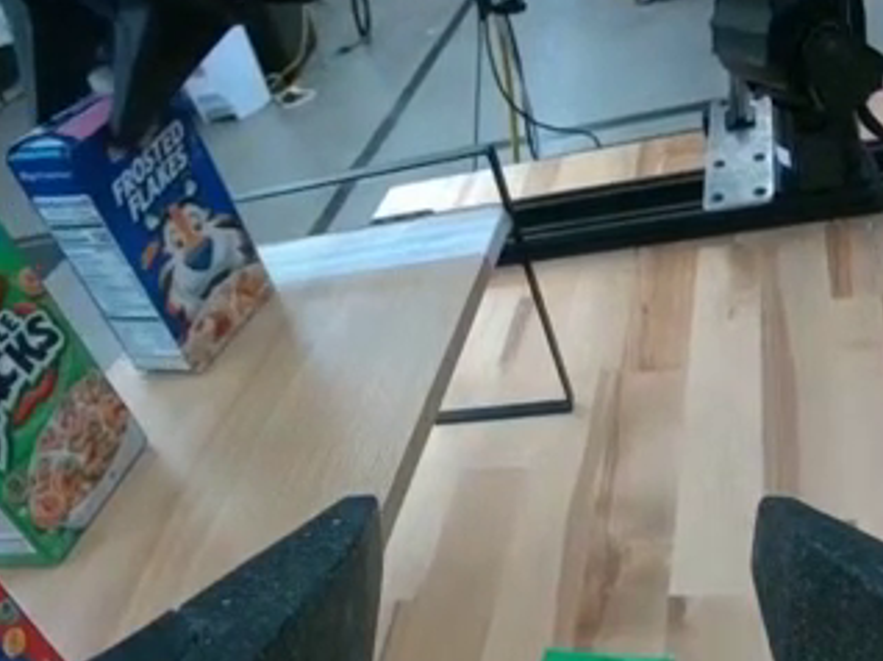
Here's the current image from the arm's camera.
Question: How long is the blue cereal box located at (131, 204) in actual size?
Answer: 12.5 cm.

Question: In the real world, how wide is the blue cereal box located at (131, 204)?
Answer: 8.0 cm.

Question: Let me know the depth of the blue cereal box located at (131, 204).
Answer: 39.6 cm.

